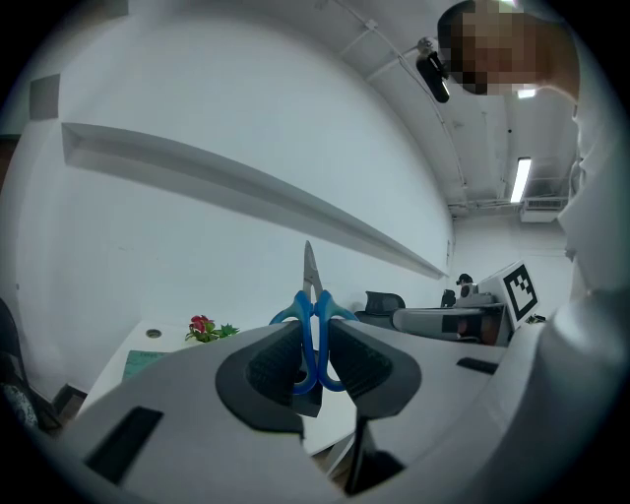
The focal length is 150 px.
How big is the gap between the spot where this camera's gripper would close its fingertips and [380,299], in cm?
103.4

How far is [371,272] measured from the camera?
46.66 inches

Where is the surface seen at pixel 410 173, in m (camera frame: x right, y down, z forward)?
(1.078, -0.849, 1.386)

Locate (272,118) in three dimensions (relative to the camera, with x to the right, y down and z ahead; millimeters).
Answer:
(-183, -566, 506)

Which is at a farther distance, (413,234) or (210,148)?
(413,234)

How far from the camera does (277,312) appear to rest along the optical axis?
0.731 m

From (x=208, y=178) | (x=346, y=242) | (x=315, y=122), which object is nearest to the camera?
(x=208, y=178)

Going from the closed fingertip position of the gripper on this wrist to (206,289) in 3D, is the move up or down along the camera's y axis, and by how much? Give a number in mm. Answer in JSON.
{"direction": "down", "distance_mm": 118}

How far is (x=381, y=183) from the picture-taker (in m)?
0.993

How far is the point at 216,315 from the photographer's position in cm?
56.0

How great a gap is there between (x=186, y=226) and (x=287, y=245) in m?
0.465

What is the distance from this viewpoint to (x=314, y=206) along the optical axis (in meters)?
0.770

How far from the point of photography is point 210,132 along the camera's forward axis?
1.251 ft

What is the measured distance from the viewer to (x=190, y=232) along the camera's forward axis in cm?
49.3

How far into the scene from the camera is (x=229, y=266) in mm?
593

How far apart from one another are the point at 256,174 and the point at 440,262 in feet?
10.485

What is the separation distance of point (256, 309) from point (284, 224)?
1.454ft

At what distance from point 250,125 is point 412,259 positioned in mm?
2058

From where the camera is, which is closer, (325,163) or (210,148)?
(210,148)

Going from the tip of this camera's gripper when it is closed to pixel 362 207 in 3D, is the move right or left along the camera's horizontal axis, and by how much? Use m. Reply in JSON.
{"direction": "right", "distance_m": 0.282}

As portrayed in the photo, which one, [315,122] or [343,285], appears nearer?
[315,122]

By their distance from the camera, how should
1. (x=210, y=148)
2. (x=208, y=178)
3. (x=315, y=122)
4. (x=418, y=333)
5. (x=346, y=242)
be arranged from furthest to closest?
(x=346, y=242)
(x=315, y=122)
(x=208, y=178)
(x=210, y=148)
(x=418, y=333)

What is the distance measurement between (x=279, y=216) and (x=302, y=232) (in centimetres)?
15.8

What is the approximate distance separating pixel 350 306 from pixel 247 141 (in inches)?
45.75

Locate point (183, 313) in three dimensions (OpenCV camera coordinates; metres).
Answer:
(-0.552, 0.271, 0.478)

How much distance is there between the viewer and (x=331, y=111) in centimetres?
69.6

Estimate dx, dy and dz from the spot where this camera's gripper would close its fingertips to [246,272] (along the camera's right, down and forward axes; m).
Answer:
(-0.317, 0.050, 0.528)
